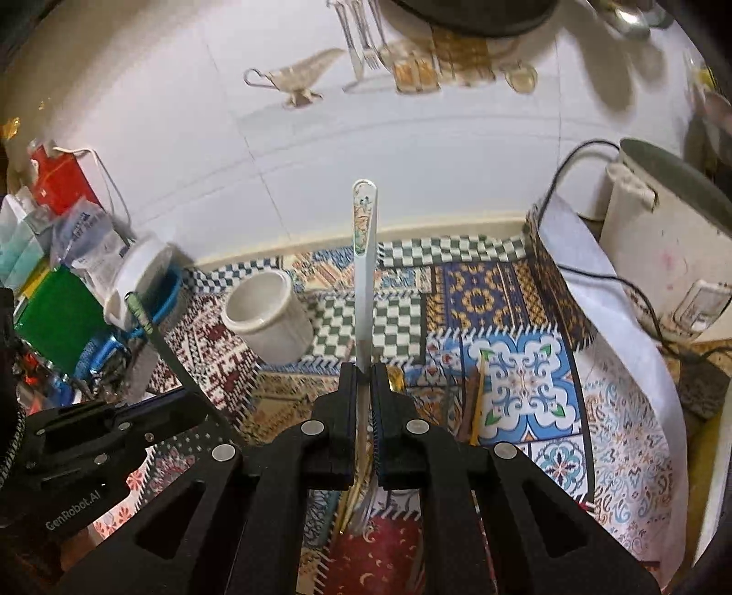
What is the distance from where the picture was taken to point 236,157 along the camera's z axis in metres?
0.35

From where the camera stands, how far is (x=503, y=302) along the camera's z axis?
32.3 cm

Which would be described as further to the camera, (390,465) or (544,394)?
(544,394)

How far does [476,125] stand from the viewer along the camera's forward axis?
0.927ft

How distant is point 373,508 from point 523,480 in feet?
0.71

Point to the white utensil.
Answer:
[364, 256]

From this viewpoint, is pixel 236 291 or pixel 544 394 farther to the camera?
pixel 236 291

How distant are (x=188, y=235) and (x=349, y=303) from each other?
1.153 ft

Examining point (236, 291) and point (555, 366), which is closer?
point (555, 366)

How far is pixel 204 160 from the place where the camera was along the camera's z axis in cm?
34.7

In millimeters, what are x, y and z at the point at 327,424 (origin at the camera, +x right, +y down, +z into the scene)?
(-9, 37, 79)

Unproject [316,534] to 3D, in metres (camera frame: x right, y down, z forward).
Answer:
(-0.039, 0.217, 0.197)

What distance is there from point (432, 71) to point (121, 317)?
1.871ft

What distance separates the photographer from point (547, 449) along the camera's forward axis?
7.72 inches

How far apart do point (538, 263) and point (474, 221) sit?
11.6 centimetres

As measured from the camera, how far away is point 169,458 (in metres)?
0.27

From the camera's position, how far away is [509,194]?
347 millimetres

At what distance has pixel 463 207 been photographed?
0.38m
